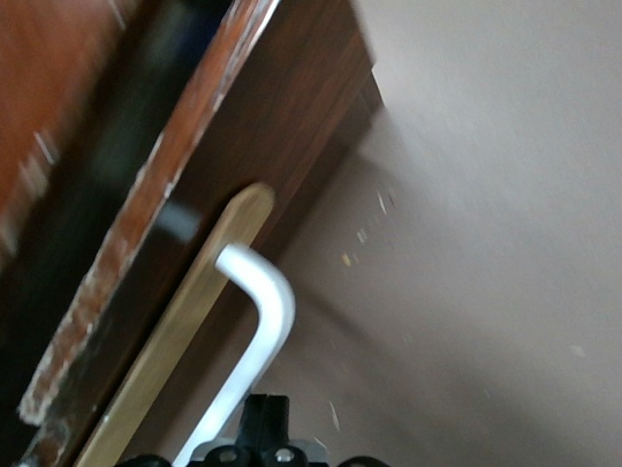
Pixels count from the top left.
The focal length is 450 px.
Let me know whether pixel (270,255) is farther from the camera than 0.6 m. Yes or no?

No.

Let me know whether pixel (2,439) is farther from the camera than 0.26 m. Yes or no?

No.

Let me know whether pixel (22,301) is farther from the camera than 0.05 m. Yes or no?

Yes.

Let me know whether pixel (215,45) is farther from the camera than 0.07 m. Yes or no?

Yes.

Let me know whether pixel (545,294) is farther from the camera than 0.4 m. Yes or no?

No.

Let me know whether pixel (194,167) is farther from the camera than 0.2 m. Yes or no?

No.

